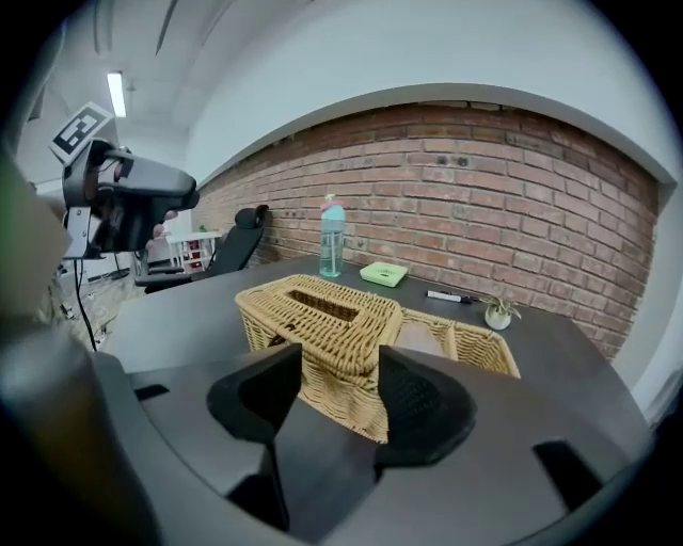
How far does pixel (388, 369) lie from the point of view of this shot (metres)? 0.08
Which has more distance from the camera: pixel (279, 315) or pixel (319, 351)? pixel (279, 315)
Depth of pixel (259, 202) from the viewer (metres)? 1.06
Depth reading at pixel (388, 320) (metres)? 0.17
